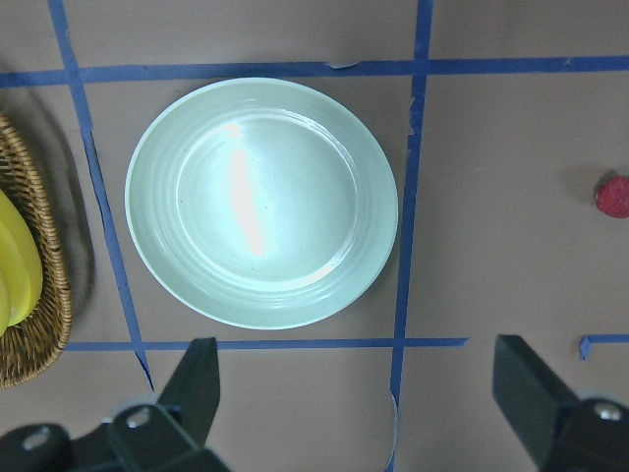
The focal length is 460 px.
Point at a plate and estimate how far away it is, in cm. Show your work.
Position in the image: (260, 194)
Edges: (126, 203), (397, 203)
Span in the image = 397 - 126 = 271 px
True span ~ 19.3 cm
Depth = focal length * true span / span in the image = 460 * 19.3 / 271 = 32.8 cm
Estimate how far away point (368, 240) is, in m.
0.352
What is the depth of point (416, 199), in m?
0.352
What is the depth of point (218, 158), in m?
0.331
